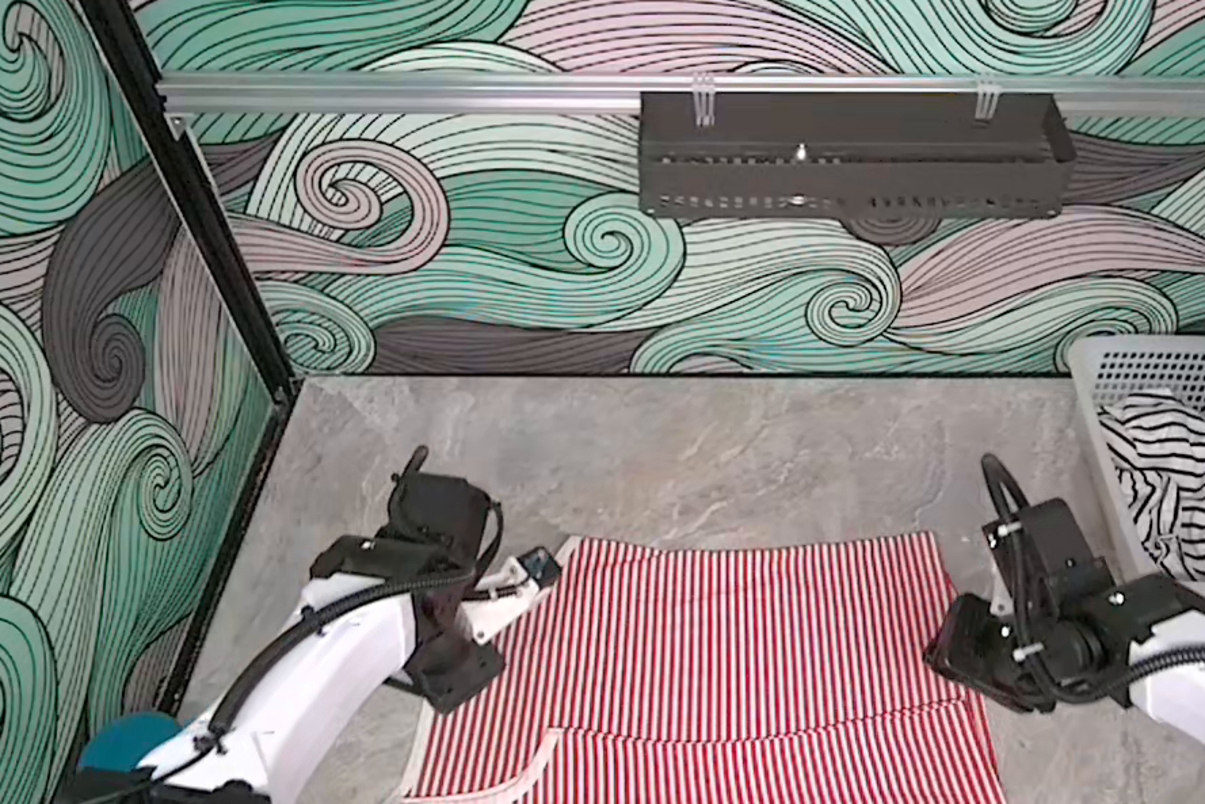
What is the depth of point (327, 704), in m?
0.529
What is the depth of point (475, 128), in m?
1.022
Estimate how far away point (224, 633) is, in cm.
100.8
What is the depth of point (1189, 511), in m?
1.060
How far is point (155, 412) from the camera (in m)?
1.008
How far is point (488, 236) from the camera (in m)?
1.133
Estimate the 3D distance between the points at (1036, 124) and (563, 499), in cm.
63.2
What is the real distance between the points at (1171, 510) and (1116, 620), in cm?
51.5
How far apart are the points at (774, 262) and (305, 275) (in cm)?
55.2
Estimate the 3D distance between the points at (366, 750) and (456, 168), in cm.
59.9
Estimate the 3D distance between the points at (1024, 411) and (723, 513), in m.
0.403
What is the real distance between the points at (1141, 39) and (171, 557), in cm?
110.6
